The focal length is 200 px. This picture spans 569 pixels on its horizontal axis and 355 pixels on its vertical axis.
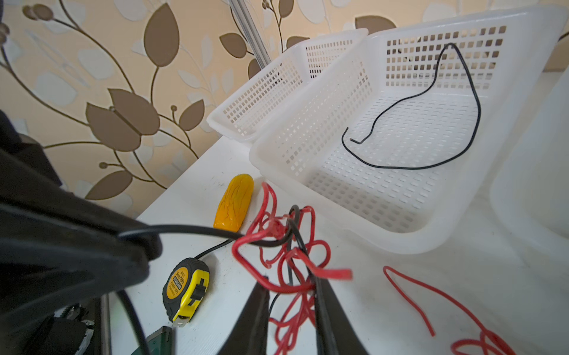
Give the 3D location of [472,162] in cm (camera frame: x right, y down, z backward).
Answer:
(14.1, -0.7, -15.6)

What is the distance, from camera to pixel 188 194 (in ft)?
1.694

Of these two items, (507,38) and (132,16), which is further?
(132,16)

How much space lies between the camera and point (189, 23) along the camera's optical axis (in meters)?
0.579

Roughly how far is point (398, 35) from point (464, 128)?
191mm

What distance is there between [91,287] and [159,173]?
0.650m

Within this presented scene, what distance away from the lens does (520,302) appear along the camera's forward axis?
0.560ft

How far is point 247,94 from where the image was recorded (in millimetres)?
541

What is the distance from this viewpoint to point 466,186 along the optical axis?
146mm

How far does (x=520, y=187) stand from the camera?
0.435ft

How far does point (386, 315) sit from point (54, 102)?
0.731 m

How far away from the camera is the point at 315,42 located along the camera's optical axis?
0.525 meters

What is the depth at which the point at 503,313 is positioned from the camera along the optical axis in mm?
171

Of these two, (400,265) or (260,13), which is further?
(260,13)

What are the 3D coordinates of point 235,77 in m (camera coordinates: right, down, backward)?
(-0.200, -0.318, -0.714)

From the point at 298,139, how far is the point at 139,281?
29.8 cm

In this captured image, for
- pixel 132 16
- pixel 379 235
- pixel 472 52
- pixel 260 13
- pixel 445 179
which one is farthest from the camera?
pixel 260 13
